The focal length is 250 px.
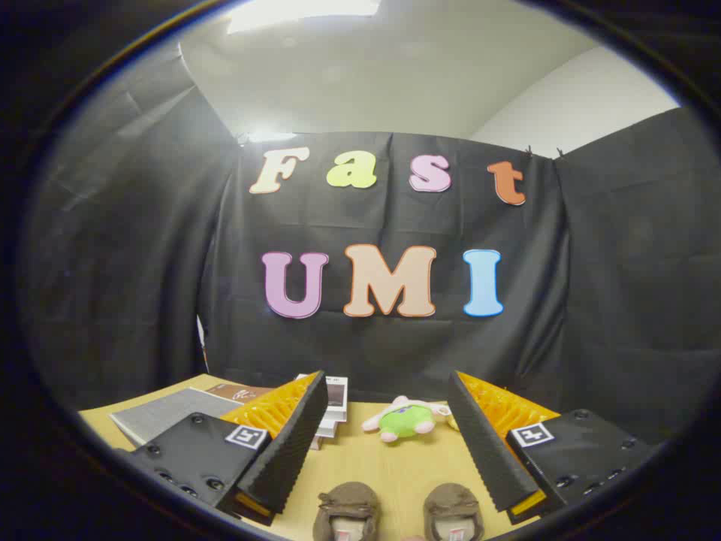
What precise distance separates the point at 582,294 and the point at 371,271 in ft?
3.241

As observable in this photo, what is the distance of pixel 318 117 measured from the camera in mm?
2004

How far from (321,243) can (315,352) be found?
54.2cm

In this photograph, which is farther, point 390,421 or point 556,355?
point 556,355

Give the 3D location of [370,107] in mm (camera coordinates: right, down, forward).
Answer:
(24, -1868, 1940)

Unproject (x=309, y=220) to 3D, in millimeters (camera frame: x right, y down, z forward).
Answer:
(-238, -260, 1089)

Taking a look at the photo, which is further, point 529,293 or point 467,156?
point 467,156

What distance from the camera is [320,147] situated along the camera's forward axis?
1.163m

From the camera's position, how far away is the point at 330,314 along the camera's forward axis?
1.012m

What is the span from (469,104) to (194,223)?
261.0 centimetres

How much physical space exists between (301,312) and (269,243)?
0.389 meters

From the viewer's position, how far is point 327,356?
988 millimetres

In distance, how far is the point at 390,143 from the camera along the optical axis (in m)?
1.121

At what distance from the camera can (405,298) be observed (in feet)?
3.215

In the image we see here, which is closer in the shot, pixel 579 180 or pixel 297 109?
pixel 579 180

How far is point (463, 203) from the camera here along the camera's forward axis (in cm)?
101.7

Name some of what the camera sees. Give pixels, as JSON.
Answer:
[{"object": "wooden table", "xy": [388, 466]}, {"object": "white ceiling", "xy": [372, 67]}]

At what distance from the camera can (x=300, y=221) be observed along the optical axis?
3.587 ft
